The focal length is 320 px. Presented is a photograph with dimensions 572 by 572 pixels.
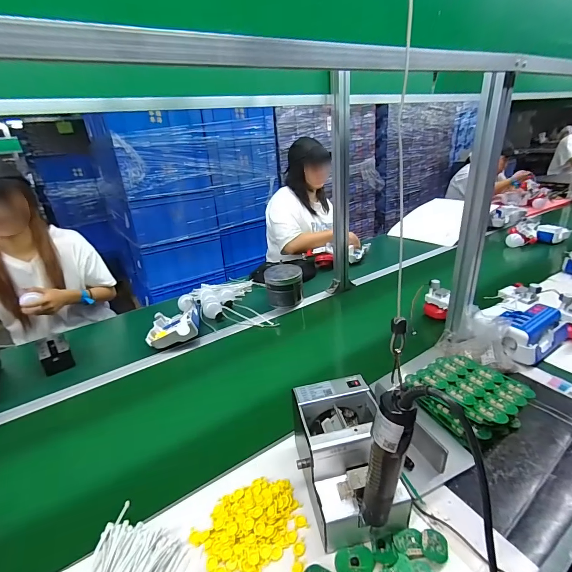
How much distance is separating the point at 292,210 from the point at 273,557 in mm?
1250

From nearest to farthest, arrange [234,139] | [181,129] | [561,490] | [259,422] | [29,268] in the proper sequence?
[561,490], [259,422], [29,268], [181,129], [234,139]

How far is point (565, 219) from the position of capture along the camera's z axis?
191.6 cm

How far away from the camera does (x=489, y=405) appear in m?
0.576

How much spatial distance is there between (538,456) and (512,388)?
0.114 metres

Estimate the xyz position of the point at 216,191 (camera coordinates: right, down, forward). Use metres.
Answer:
(-0.445, -0.609, 2.090)

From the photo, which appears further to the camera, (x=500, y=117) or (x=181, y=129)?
(x=181, y=129)

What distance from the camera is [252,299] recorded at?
1205mm

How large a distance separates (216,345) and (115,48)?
74.6 centimetres

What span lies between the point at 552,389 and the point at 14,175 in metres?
1.514

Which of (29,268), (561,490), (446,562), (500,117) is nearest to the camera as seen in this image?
(446,562)

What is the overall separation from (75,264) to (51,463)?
30.20 inches

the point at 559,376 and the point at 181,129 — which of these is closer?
the point at 559,376

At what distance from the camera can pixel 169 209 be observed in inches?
77.52

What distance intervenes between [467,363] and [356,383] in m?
0.300

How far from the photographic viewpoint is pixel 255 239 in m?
2.388

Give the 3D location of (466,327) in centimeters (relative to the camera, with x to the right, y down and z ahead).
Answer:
(43.8, 10.1, 78.9)

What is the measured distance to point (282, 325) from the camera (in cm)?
112.9

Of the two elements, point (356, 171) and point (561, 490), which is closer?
point (561, 490)

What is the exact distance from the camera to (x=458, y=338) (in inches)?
31.75

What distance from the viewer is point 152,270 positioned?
197.3 centimetres

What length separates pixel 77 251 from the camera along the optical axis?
1.165 m

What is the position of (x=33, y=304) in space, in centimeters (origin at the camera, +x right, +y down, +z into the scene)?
(-79.2, 5.7, 101.9)
